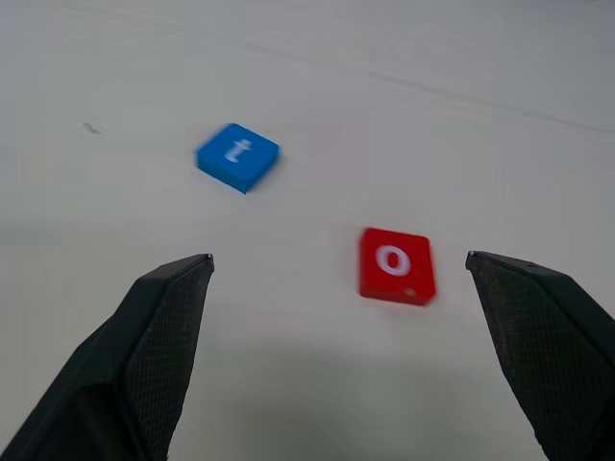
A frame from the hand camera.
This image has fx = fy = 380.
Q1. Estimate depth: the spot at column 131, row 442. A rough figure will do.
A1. 6 cm.

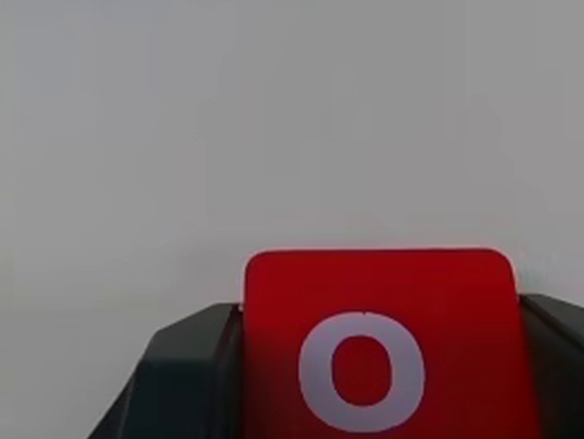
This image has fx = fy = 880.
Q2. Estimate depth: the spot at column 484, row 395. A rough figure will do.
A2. 9 cm.

